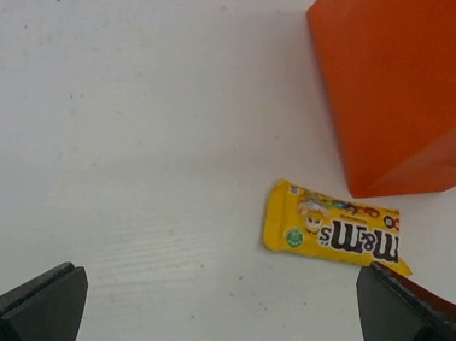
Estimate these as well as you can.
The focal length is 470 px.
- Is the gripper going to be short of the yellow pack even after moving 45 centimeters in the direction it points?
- No.
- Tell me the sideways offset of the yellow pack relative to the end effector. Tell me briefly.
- Roughly 6.5 centimeters right.
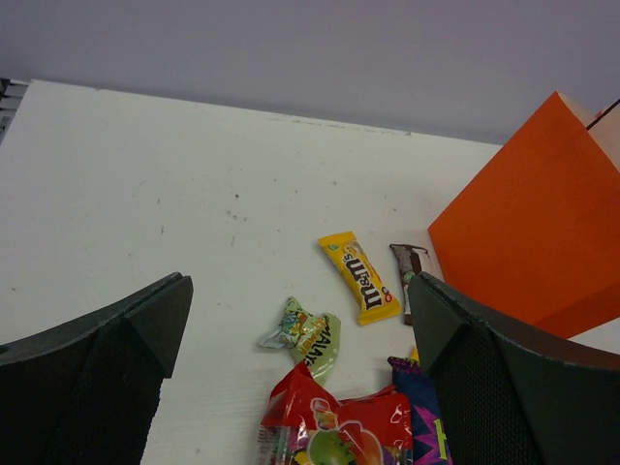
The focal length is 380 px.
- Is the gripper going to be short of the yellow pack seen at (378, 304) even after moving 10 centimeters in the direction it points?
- Yes.
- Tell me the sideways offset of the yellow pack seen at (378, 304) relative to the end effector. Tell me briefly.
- Roughly 9.0 centimeters right.
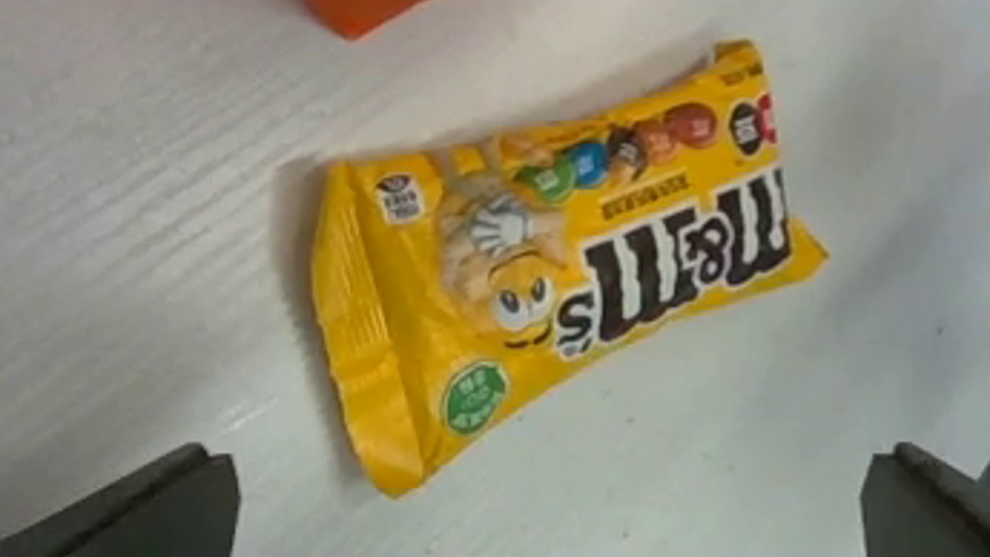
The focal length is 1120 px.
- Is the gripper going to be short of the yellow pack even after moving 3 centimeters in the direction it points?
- Yes.
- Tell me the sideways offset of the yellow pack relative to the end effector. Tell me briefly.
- Roughly 1.4 centimeters left.
